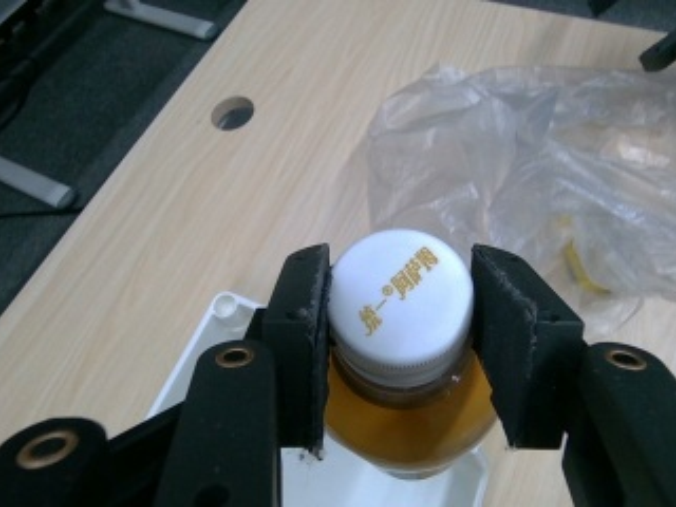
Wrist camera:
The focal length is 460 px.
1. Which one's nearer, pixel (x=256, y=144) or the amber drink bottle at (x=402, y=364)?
It looks like the amber drink bottle at (x=402, y=364) is nearer.
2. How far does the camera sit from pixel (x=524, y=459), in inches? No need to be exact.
Close to 12 in.
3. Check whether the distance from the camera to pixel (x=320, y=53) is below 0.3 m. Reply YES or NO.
NO
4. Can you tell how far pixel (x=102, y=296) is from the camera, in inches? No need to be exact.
17 in or so.
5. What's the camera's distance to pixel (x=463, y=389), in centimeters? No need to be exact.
10 cm or so.
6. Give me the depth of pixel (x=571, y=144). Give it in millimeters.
The camera is 420 mm from pixel (x=571, y=144).
